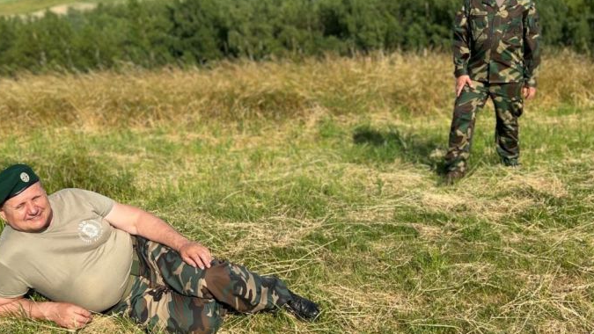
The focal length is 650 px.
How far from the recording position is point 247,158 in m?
6.31

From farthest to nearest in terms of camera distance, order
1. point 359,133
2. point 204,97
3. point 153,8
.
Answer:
1. point 153,8
2. point 204,97
3. point 359,133

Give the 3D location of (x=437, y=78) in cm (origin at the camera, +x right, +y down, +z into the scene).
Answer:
(185, -117, 852)

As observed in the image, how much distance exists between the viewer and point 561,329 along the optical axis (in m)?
3.00

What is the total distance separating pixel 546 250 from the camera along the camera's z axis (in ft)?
12.4

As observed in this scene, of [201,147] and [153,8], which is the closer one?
[201,147]

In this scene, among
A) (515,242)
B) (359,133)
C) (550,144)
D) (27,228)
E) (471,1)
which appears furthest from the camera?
(359,133)

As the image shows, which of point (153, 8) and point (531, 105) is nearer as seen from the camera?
point (531, 105)

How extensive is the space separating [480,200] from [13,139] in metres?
5.65

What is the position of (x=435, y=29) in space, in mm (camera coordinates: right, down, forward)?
(3090, -3086, 14408)

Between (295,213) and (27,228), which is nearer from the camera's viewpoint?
(27,228)

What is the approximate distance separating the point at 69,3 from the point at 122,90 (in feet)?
162

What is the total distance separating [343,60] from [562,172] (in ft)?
17.6

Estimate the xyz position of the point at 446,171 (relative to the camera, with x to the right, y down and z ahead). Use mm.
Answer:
(1185, 35, 5179)

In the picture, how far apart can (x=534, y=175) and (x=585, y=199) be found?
24.4 inches

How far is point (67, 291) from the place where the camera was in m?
3.09

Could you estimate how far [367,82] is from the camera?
8441 millimetres

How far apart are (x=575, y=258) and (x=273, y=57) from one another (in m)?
8.05

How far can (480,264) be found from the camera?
11.9ft

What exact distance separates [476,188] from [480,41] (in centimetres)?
115

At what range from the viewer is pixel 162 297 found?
325 cm

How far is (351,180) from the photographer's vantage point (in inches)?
206

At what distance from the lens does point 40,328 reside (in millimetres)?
3223
